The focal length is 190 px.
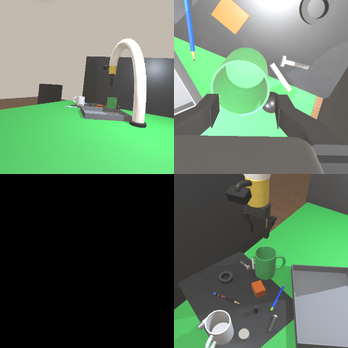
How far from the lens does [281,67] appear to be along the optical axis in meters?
0.34

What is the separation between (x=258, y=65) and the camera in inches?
9.51

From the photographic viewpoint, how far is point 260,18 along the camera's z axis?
31.5 centimetres

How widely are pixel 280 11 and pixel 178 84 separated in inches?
8.91

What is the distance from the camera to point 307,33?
1.065 ft

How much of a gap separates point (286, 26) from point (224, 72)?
5.19 inches

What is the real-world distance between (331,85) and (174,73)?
29.2 centimetres

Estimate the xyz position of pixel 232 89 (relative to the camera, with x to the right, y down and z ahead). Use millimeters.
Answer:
(-49, 5, 326)

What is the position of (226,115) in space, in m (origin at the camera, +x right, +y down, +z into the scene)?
(-0.069, 0.058, 0.380)

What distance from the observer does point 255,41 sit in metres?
0.33

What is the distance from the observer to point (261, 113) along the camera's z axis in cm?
37.9

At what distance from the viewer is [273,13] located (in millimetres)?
313

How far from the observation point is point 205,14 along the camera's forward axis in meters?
0.31

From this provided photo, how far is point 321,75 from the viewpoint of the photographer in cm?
35.1

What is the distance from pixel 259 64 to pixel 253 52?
0.06 meters

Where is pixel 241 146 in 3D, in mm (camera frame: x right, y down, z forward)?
(-7, 22, 70)
